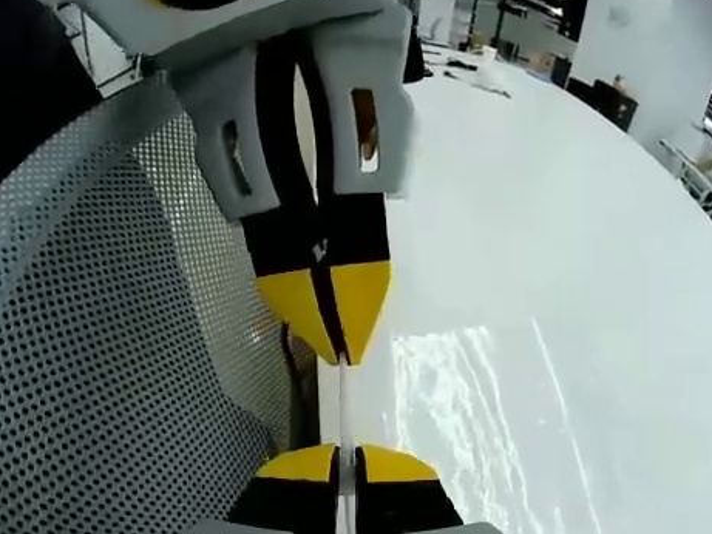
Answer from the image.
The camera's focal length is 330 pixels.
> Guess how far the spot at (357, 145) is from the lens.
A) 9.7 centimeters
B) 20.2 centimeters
A) 9.7 centimeters
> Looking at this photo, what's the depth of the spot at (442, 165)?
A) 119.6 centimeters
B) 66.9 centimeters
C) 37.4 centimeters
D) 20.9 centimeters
C) 37.4 centimeters
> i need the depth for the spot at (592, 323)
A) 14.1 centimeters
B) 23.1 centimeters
B) 23.1 centimeters
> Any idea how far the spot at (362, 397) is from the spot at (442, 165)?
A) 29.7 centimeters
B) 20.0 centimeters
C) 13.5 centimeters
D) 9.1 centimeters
A) 29.7 centimeters
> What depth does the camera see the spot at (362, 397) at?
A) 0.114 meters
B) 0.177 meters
B) 0.177 meters
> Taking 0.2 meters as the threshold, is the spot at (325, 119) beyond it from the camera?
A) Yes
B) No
B) No
